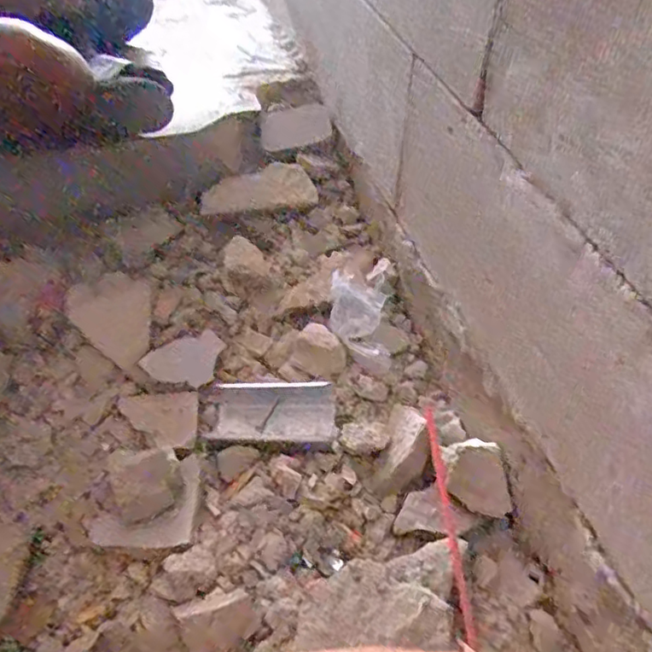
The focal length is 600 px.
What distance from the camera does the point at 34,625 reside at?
57.2cm

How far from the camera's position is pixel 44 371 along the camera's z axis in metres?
0.756

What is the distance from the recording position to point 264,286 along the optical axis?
844 millimetres

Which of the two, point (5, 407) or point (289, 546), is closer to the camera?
point (289, 546)

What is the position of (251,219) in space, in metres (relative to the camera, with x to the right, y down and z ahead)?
(-0.110, -0.157, 0.894)

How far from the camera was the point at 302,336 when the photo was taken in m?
0.758

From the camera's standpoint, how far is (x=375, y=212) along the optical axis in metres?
0.886

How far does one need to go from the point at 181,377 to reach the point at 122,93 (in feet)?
1.180

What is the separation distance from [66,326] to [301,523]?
0.392 metres

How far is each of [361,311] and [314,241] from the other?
0.536ft

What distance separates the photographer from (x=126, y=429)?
0.697 m

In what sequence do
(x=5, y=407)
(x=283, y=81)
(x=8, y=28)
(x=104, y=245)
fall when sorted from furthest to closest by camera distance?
(x=283, y=81) > (x=104, y=245) > (x=5, y=407) > (x=8, y=28)

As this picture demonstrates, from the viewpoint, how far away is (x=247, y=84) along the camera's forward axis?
3.051ft

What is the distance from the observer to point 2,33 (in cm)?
55.5

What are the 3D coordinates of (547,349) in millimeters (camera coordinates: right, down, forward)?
(186, 20, 508)

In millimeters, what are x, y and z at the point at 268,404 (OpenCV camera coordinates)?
(-70, 95, 732)

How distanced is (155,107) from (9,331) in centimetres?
33.6

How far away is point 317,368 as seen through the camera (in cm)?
75.4

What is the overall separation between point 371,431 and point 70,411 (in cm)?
35.8

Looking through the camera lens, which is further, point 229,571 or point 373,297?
point 373,297

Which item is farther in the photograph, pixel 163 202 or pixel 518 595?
pixel 163 202

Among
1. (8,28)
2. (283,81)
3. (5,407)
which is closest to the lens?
(8,28)

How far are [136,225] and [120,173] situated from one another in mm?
71
